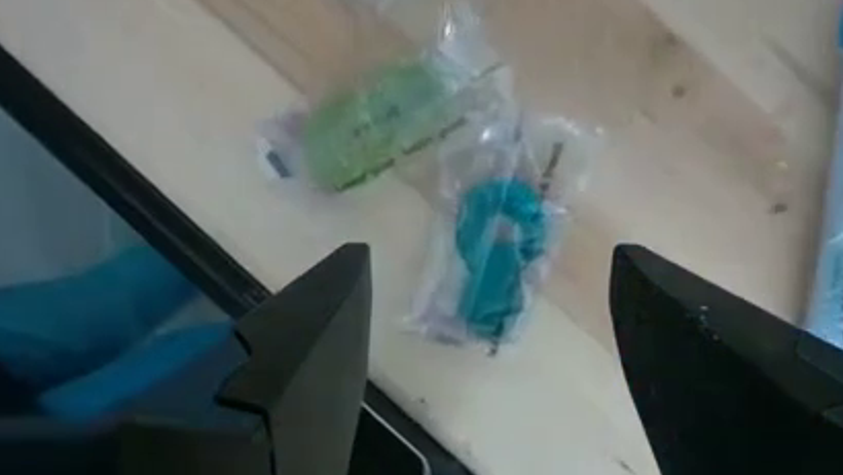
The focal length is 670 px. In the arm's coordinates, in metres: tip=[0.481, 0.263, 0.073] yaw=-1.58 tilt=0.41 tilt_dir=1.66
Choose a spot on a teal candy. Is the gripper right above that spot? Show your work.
Teal candy: pixel (500, 200)
Where the gripper would land: (592, 152)
Error right in the image ≈ -0.021 m
Error up in the image ≈ -0.014 m
Image right, in the arm's axes = (cos(yaw), sin(yaw)) = (cos(-1.58), sin(-1.58)) = (-0.009, -1.000)
Image up, in the arm's axes = (-sin(yaw), cos(yaw)) = (1.000, -0.009)
Move = error right * image right + error up * image up = -0.021 * (-0.009, -1.000) + (-0.014) * (1.000, -0.009) = (-0.014, 0.021) m
New position = tip + move = (0.481, 0.263) + (-0.014, 0.021) = (0.467, 0.284) m
Distance to move = sqrt((-0.014)^2 + 0.021^2) = 0.025 m
Lined up (within 0.02 m)? 0.025 >= 0.02, so no
